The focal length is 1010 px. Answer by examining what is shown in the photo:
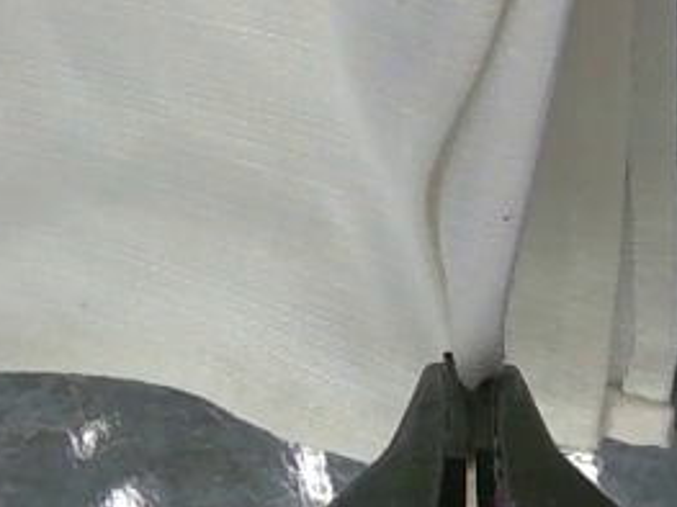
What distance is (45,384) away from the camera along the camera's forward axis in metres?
0.264

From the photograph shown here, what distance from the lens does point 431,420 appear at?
0.383 ft

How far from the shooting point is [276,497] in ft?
0.800

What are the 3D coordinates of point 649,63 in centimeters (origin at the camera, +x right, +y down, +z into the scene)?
(4.8, -3.0, 15.1)

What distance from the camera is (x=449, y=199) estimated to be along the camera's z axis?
165mm

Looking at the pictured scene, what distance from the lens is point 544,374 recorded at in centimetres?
18.3

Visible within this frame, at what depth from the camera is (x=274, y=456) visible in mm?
237

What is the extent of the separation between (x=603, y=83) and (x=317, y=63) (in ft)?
0.156

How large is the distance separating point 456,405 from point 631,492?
0.290 ft

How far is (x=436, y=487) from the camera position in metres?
0.096

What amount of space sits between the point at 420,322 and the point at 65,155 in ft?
0.257

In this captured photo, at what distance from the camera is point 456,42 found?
155 mm

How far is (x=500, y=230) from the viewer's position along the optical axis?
15.6cm

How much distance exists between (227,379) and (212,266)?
3.0cm

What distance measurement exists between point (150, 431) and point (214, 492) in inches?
0.85

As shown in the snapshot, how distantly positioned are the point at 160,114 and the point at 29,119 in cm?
3.1

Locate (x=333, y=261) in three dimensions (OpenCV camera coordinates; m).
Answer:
(0.000, 0.001, 0.189)

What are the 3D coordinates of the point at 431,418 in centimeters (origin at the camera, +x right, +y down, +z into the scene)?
(1.1, 1.9, 11.7)
